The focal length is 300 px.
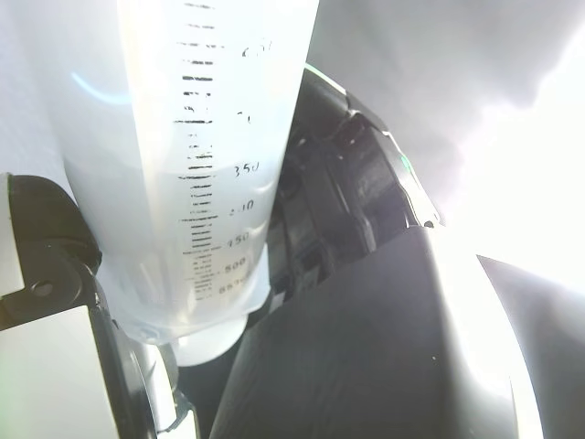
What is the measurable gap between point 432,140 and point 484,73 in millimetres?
73

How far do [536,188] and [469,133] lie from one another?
0.304 ft

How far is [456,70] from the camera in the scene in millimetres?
267

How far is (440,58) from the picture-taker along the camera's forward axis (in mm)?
266

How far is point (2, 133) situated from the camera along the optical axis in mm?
185

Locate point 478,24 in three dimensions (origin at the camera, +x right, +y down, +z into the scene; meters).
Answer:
(0.140, -0.169, 0.242)

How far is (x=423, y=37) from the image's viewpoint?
0.861 ft

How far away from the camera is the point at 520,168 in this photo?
298 mm

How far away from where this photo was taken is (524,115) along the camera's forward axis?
0.887 feet

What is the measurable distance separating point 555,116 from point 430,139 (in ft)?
0.349

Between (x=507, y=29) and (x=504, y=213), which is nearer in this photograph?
(x=507, y=29)

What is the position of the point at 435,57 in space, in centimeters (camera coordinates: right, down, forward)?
(11.4, -15.5, 26.7)

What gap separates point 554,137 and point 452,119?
9.3 cm

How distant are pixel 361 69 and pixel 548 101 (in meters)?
0.172

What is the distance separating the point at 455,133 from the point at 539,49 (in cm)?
9.0

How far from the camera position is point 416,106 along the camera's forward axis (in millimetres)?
299

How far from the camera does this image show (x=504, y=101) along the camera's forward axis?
0.882 ft

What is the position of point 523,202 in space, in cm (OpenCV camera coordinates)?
(22.9, -2.7, 31.6)

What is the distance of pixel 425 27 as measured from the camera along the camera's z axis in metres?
0.258
